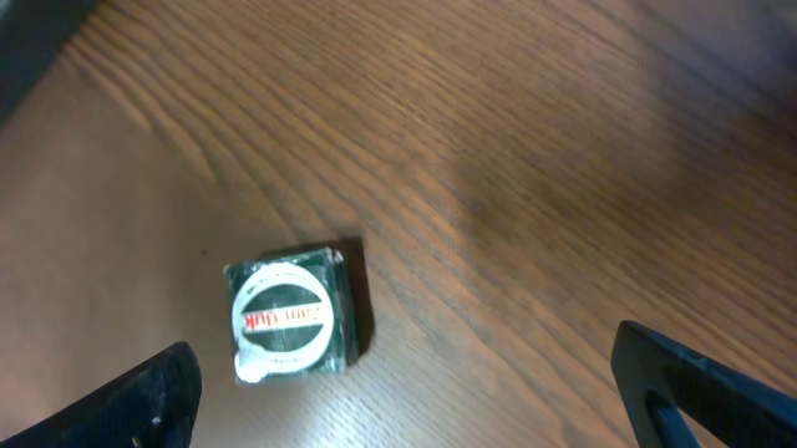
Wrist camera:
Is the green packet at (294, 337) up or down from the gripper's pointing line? Down.
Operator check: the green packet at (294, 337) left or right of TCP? left
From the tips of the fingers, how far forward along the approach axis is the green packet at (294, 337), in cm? 9.0cm.
